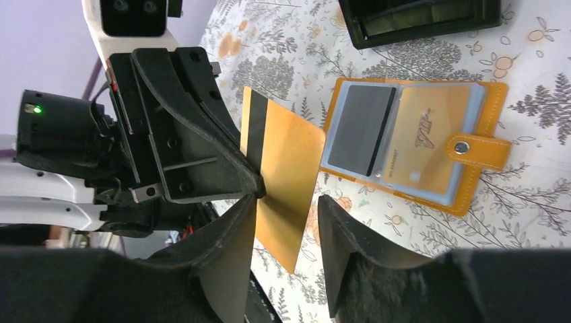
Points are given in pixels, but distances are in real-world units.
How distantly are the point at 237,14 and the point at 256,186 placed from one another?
1.566 ft

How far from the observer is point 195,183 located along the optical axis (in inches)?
7.38

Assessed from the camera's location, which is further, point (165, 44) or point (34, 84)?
point (34, 84)

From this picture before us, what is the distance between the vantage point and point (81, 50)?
553 millimetres

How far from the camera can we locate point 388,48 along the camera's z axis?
0.945 ft

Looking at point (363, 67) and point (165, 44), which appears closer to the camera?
point (165, 44)

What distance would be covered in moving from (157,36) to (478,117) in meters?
0.24

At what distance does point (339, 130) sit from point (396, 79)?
0.239ft

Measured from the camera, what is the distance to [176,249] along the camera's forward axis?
3.09 inches

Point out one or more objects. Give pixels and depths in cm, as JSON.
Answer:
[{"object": "gold card", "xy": [424, 141], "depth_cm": 23.7}, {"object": "tan card", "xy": [286, 161], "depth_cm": 12.9}, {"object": "dark card", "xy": [355, 131], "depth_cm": 28.9}, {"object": "card holder", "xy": [481, 151], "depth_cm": 20.2}]

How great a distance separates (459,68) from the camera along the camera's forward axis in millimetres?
238

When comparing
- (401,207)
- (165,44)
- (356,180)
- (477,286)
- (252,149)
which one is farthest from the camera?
(356,180)

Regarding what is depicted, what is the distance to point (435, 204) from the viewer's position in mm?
229

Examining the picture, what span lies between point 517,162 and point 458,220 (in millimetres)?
57

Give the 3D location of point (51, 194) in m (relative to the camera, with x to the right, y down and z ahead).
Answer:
(-0.270, 0.033, 0.328)

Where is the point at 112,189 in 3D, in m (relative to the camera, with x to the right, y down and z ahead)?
(-0.185, 0.026, 0.304)

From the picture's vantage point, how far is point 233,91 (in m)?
0.49

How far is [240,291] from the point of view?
0.10m
